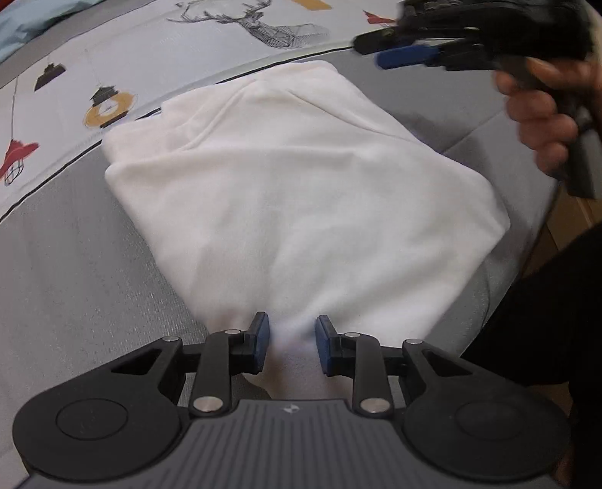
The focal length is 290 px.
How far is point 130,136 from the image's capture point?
7.08 inches

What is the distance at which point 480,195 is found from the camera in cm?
19.4

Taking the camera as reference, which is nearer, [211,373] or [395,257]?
[211,373]

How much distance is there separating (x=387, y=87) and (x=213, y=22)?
262 millimetres

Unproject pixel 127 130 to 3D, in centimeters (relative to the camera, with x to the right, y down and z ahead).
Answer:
(-13.6, -9.1, 18.2)

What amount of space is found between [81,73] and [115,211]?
24.4cm

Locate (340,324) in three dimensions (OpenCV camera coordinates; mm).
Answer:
(23, 46, 159)

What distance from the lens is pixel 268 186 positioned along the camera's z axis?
0.18 meters

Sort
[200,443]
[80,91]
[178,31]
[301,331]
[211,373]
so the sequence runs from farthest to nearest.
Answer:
[178,31] > [80,91] > [301,331] > [211,373] > [200,443]

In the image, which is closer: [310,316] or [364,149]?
[310,316]

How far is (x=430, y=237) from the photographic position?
18.7cm

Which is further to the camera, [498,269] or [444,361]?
[498,269]

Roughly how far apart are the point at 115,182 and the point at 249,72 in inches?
7.81

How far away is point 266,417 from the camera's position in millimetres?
56

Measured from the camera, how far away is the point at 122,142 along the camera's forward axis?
0.18 metres

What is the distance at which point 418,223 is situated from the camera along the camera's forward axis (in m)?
0.19

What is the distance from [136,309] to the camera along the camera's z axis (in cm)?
17.3

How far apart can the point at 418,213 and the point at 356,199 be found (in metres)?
0.05

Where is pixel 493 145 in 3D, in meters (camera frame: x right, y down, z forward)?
(0.277, -0.144, 0.323)

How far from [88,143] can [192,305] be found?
0.678 ft

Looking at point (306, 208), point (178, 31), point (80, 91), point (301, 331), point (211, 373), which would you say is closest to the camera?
point (211, 373)

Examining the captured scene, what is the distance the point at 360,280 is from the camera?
169 mm

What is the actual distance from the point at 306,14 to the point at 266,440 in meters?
0.51
